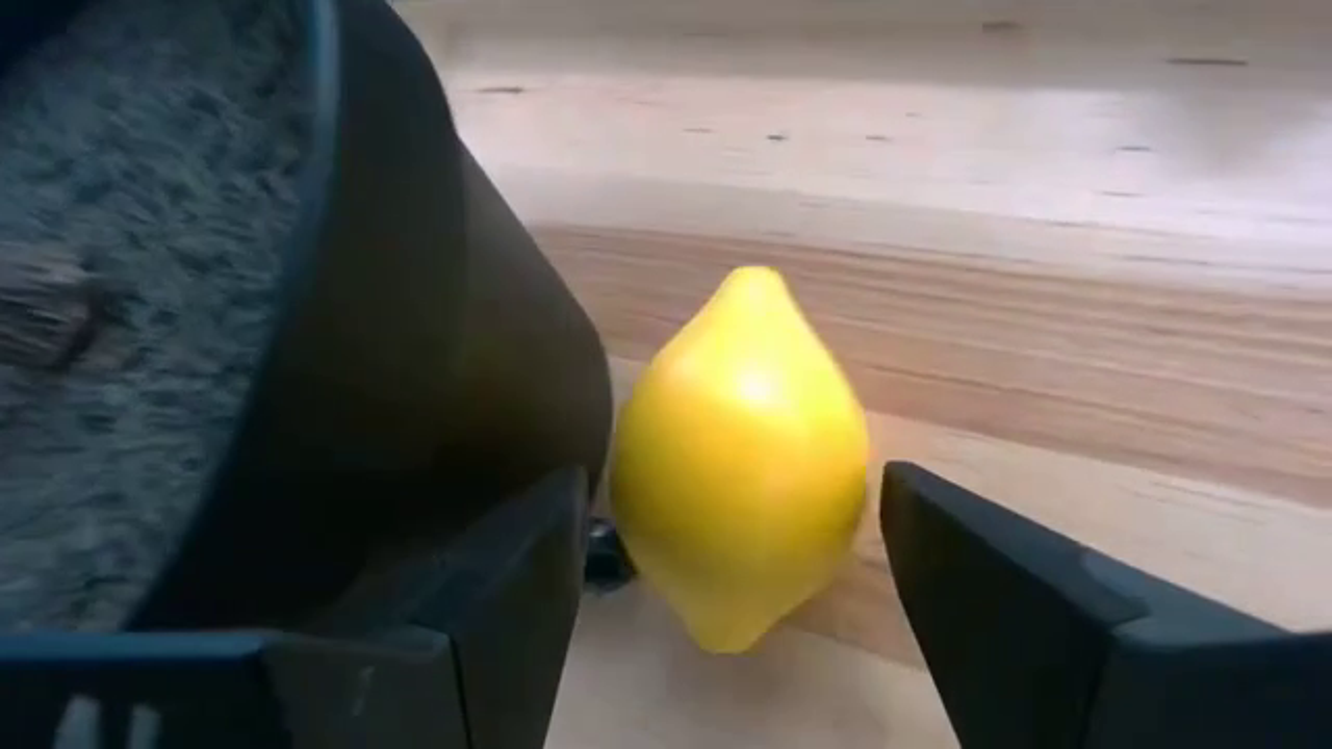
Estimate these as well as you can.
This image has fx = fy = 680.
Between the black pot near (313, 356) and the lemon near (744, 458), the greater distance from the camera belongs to the lemon.
